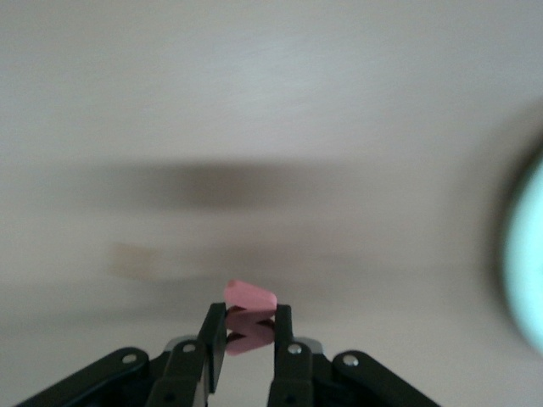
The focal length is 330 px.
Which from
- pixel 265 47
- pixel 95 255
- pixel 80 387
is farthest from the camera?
pixel 95 255

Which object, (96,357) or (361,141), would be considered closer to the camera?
(361,141)

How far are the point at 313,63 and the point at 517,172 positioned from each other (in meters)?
0.15

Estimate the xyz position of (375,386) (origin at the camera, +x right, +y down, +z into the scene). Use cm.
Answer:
(3.0, 5.4, 9.7)

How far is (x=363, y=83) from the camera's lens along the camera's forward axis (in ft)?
0.65

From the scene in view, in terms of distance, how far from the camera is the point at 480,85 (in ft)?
0.65

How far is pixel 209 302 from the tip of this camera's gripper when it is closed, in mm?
68

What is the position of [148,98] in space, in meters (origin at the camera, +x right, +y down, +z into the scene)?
(-0.074, -0.063, 0.193)

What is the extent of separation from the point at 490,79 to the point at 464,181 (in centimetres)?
6.4

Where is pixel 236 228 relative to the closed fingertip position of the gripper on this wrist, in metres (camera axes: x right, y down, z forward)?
(-0.013, -0.044, 0.048)

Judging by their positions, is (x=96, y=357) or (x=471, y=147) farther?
(x=96, y=357)

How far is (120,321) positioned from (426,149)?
0.23 metres

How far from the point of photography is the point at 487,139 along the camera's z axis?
206 mm

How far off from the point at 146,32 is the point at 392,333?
25.1 cm

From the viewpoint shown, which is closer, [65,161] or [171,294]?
[65,161]

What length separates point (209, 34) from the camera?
18.7 cm

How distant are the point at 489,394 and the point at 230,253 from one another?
0.737ft

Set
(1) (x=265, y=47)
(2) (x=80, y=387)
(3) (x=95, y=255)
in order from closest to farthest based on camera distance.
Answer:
(2) (x=80, y=387) → (1) (x=265, y=47) → (3) (x=95, y=255)

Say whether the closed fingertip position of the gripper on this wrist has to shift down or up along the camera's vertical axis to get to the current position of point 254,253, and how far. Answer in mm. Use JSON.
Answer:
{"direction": "up", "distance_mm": 28}

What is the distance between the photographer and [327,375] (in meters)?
0.11

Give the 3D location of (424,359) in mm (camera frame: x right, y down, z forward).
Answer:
(111, 114, 238)

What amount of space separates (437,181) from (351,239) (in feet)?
0.22

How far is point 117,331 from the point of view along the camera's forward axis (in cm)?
22.4

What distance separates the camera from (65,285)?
215 millimetres

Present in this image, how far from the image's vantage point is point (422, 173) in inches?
8.24

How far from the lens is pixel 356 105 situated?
0.654 feet

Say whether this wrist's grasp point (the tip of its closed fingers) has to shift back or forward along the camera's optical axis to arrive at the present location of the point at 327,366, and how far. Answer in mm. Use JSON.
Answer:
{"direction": "back", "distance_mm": 50}
